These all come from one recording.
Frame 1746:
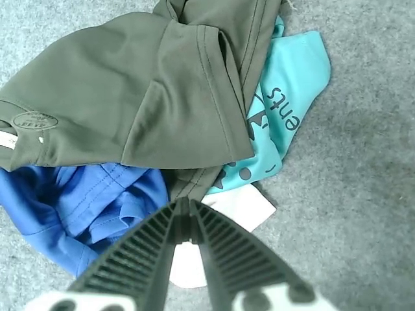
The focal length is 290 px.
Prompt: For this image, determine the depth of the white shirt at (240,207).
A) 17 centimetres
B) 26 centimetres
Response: B

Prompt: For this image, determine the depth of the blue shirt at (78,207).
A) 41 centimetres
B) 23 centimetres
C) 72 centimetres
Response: B

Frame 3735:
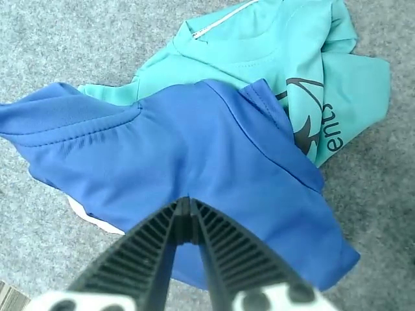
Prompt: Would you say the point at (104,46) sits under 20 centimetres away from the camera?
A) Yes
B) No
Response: B

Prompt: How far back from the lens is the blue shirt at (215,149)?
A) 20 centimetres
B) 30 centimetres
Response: A

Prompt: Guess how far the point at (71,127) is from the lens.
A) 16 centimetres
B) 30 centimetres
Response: A

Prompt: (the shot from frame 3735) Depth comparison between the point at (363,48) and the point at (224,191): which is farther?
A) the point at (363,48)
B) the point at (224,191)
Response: A

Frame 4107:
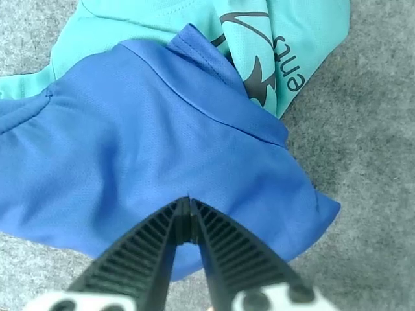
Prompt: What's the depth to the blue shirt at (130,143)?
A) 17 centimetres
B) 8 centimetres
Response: A

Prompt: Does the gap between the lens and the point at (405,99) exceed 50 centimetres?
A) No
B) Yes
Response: A

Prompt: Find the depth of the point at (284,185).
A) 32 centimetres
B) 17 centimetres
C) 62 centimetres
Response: B

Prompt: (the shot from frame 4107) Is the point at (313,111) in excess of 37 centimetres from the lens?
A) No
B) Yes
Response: A

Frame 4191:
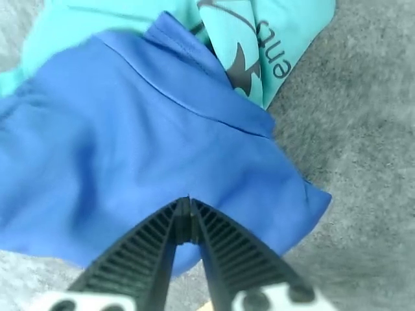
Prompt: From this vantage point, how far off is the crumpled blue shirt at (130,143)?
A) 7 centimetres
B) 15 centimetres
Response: B

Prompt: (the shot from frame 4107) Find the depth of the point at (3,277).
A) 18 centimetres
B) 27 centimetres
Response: B

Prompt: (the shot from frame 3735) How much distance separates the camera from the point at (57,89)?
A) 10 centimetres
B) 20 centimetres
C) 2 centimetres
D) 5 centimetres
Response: B

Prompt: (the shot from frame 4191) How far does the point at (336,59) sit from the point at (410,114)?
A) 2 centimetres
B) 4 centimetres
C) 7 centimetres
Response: C

